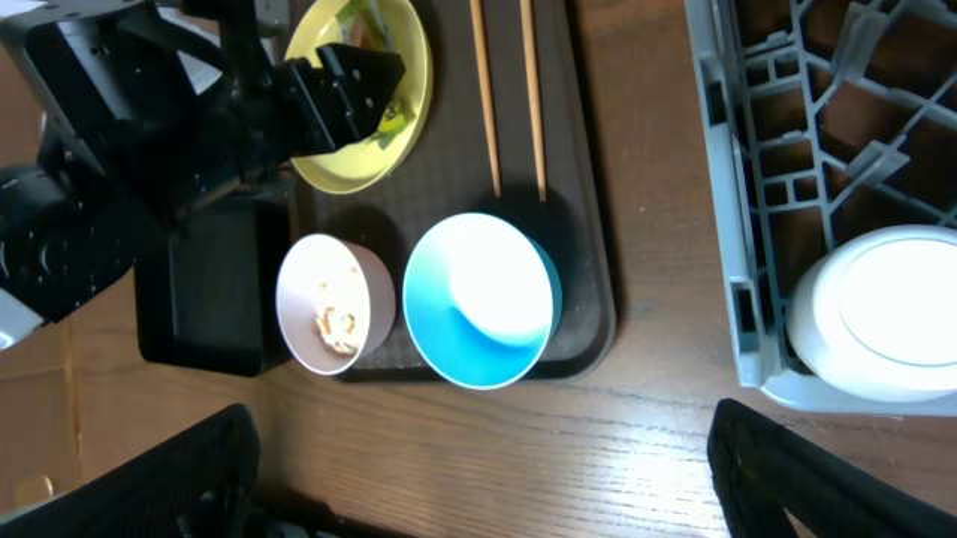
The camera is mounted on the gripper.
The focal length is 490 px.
1. What distance is the black tray at (437, 187) from the robot's fingertips? Measure in m.
~0.320 meters.
